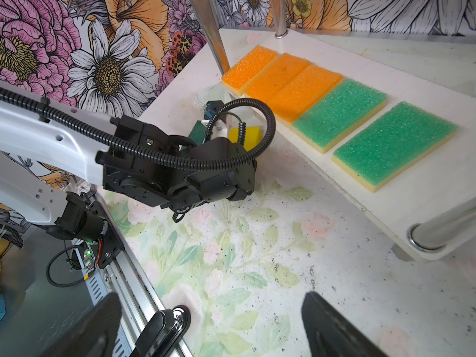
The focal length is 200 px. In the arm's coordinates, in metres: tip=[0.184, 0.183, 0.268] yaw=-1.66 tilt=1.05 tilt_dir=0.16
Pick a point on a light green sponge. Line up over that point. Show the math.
Light green sponge: at (408, 131)
Going straight down, the gripper lands at: (278, 310)
Gap right in the image ~ 0.203 m
Gap up in the image ~ 0.182 m
Image right, in the arm's axes = (cos(yaw), sin(yaw)) = (cos(-1.66), sin(-1.66)) = (-0.089, -0.996)
Image up, in the arm's axes = (-sin(yaw), cos(yaw)) = (0.996, -0.089)
Move = gap right * image right + gap up * image up = 0.203 * (-0.089, -0.996) + 0.182 * (0.996, -0.089) = (0.163, -0.218) m
Goal = tip + move = (0.184, 0.183) + (0.163, -0.218) = (0.347, -0.035) m
Length of the move = sqrt(0.163**2 + (-0.218)**2) = 0.272 m
Lined up to begin with (within 0.02 m)? 0.272 >= 0.02, so no
